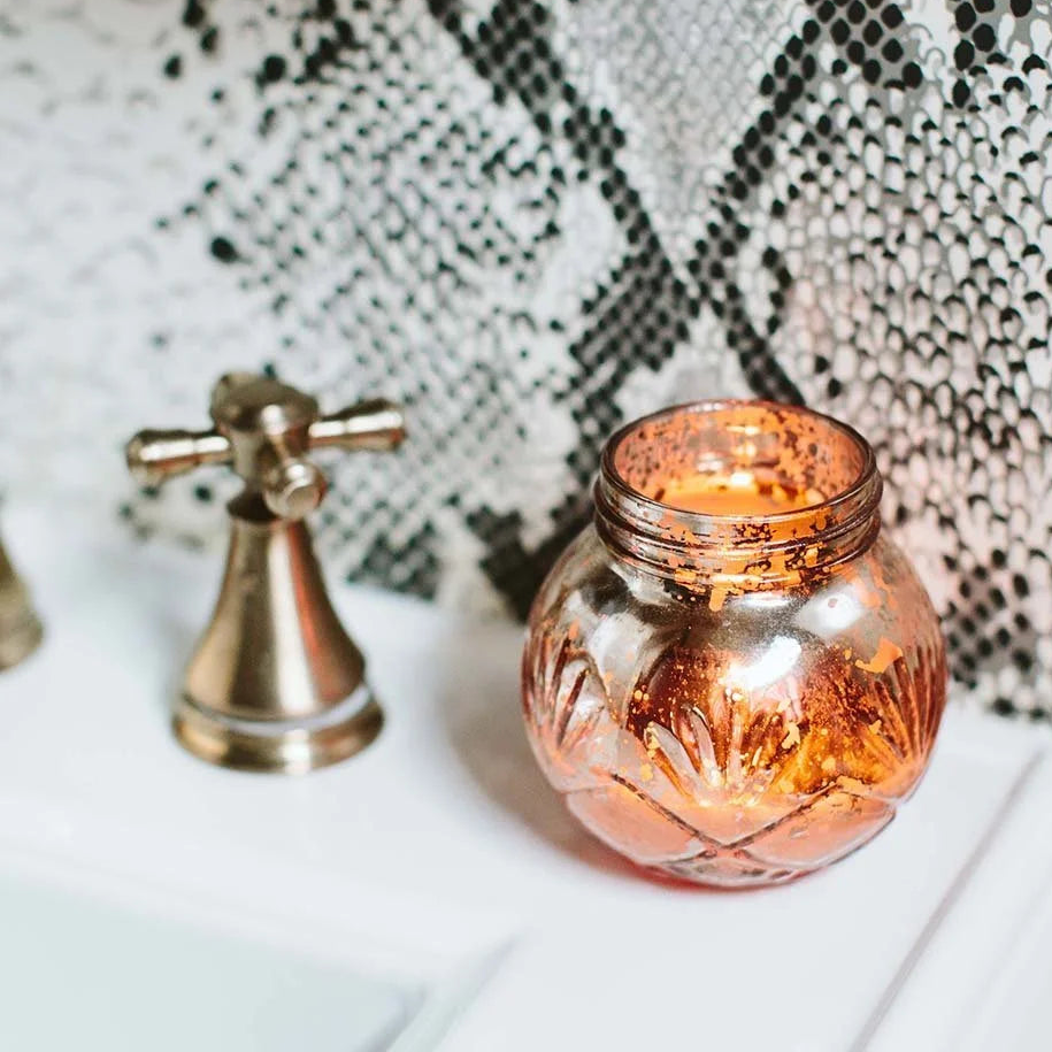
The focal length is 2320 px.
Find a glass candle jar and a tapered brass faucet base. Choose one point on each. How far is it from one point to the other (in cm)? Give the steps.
Glass candle jar: pixel (735, 647), depth ~ 49.5 cm
Tapered brass faucet base: pixel (278, 744), depth ~ 57.2 cm
Difference in the image plane ~ 11.2 cm
Depth difference = 57.2 - 49.5 = 7.7 cm
Total distance = sqrt(difference in the image plane**2 + depth difference**2) = sqrt(11.2**2 + 7.7**2) = 13.6 cm
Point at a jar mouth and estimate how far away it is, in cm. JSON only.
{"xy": [737, 489], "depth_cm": 55.2}
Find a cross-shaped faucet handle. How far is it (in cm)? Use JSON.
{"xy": [266, 442], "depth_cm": 55.1}
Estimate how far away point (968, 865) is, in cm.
53.3
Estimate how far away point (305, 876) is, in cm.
53.9
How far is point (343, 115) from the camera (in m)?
0.588
